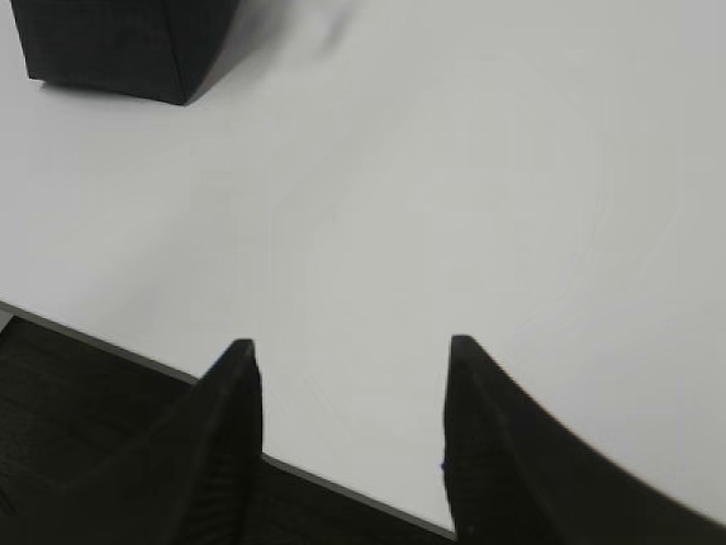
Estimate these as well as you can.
Is pixel column 485, row 51 nearer to the camera than pixel column 515, row 415, or the other way round?
1. pixel column 485, row 51 2. pixel column 515, row 415
2. pixel column 515, row 415

Is pixel column 184, row 105 at a shallower depth than pixel column 531, row 278?
1. No 2. Yes
1. No

Please tell me the depth of pixel column 340, row 411 as seen from the camera.
1. 59 mm 2. 194 mm 3. 107 mm 4. 354 mm
4. 354 mm

